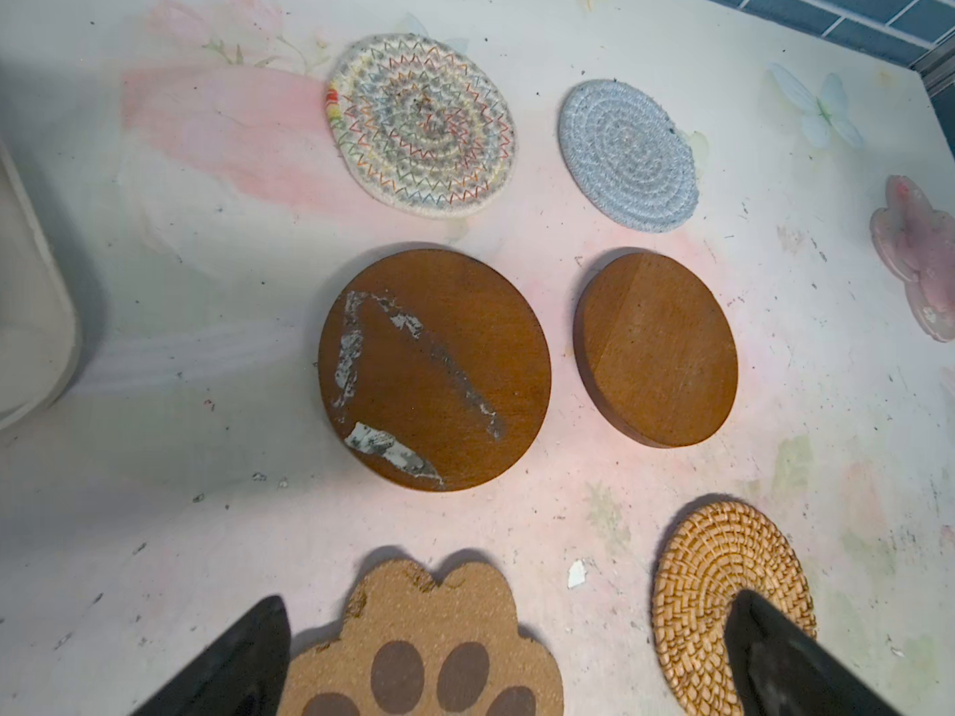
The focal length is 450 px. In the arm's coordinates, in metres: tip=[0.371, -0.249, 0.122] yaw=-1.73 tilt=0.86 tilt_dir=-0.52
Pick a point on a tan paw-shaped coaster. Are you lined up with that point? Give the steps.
Tan paw-shaped coaster: at (427, 651)
Going straight down, the gripper lands at: (407, 560)
Offset right in the picture: about 0.010 m
Offset up in the picture: about -0.031 m
Picture right, in the arm's axes = (cos(yaw), sin(yaw)) = (cos(-1.73), sin(-1.73)) = (-0.159, -0.987)
Picture up, in the arm's axes = (-sin(yaw), cos(yaw)) = (0.987, -0.159)
Move = offset right * picture right + offset up * picture up = 0.010 * (-0.159, -0.987) + (-0.031) * (0.987, -0.159) = (-0.032, -0.005) m
Goal = tip + move = (0.371, -0.249) + (-0.032, -0.005) = (0.339, -0.254) m
Distance to move = sqrt((-0.032)^2 + (-0.005)^2) = 0.032 m
Lined up (within 0.02 m)? 0.032 >= 0.02, so no
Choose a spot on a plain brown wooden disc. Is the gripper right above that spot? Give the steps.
Plain brown wooden disc: at (432, 343)
Going straight down, the gripper lands at: (407, 560)
Offset right in the picture: about 0.004 m
Offset up in the picture: about 0.088 m
Picture right, in the arm's axes = (cos(yaw), sin(yaw)) = (cos(-1.73), sin(-1.73)) = (-0.159, -0.987)
Picture up, in the arm's axes = (-sin(yaw), cos(yaw)) = (0.987, -0.159)
Move = offset right * picture right + offset up * picture up = 0.004 * (-0.159, -0.987) + 0.088 * (0.987, -0.159) = (0.086, -0.018) m
Goal = tip + move = (0.371, -0.249) + (0.086, -0.018) = (0.457, -0.267) m
Distance to move = sqrt(0.086^2 + (-0.018)^2) = 0.088 m
Lined up (within 0.02 m)? 0.088 >= 0.02, so no
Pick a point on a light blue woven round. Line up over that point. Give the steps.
Light blue woven round: at (627, 154)
Going straight down, the gripper lands at: (407, 560)
Offset right in the picture: about 0.129 m
Offset up in the picture: about 0.228 m
Picture right, in the arm's axes = (cos(yaw), sin(yaw)) = (cos(-1.73), sin(-1.73)) = (-0.159, -0.987)
Picture up, in the arm's axes = (-sin(yaw), cos(yaw)) = (0.987, -0.159)
Move = offset right * picture right + offset up * picture up = 0.129 * (-0.159, -0.987) + 0.228 * (0.987, -0.159) = (0.205, -0.164) m
Goal = tip + move = (0.371, -0.249) + (0.205, -0.164) = (0.576, -0.413) m
Distance to move = sqrt(0.205^2 + (-0.164)^2) = 0.263 m
Lined up before moving (within 0.02 m)? 0.263 >= 0.02, so no
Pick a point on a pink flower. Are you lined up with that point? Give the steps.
Pink flower: at (174, 18)
Going straight down, the gripper lands at: (407, 560)
Offset right in the picture: about -0.124 m
Offset up in the picture: about 0.225 m
Picture right, in the arm's axes = (cos(yaw), sin(yaw)) = (cos(-1.73), sin(-1.73)) = (-0.159, -0.987)
Picture up, in the arm's axes = (-sin(yaw), cos(yaw)) = (0.987, -0.159)
Move = offset right * picture right + offset up * picture up = -0.124 * (-0.159, -0.987) + 0.225 * (0.987, -0.159) = (0.242, 0.087) m
Goal = tip + move = (0.371, -0.249) + (0.242, 0.087) = (0.613, -0.162) m
Distance to move = sqrt(0.242^2 + 0.087^2) = 0.257 m
Lined up (within 0.02 m)? 0.257 >= 0.02, so no
